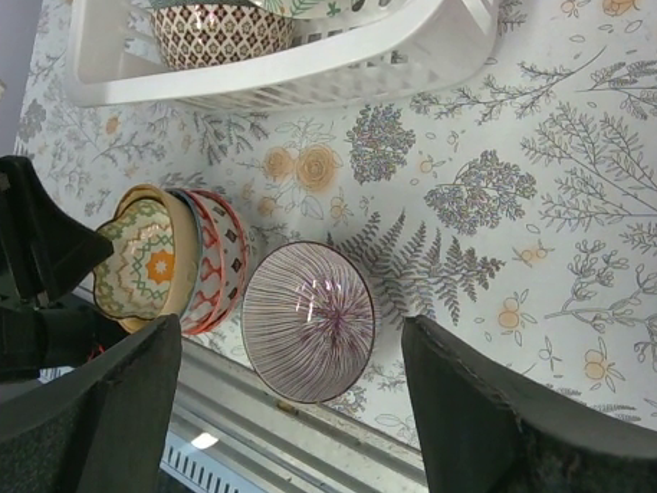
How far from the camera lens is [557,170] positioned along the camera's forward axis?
1.211 ft

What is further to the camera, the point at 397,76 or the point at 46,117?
the point at 46,117

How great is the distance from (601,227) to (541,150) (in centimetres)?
6.3

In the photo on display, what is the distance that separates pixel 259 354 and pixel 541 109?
0.856 feet

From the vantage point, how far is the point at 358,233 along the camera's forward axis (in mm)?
444

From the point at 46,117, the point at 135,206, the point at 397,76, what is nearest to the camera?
the point at 397,76

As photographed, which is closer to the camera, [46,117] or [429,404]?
[429,404]

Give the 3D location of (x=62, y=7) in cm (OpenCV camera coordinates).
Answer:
(-34.3, -30.9, 70.2)

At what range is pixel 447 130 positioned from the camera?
411 mm

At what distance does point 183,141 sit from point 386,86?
24.3cm

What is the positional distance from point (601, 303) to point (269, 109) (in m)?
0.30

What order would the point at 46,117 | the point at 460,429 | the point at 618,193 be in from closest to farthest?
1. the point at 460,429
2. the point at 618,193
3. the point at 46,117

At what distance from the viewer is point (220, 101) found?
43.2 cm

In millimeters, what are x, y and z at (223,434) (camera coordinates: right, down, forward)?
(-95, 169, 500)

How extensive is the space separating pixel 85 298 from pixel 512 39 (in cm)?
50.6

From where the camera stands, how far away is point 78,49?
422mm

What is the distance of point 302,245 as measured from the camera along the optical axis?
402 millimetres

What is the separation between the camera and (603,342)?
348 mm

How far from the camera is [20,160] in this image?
1.104 ft

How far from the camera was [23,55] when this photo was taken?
777mm

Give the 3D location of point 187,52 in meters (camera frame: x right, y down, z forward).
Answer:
(-0.103, -0.142, 0.405)

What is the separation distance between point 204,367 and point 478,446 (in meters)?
0.46

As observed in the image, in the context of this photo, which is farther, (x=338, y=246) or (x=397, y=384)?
(x=338, y=246)
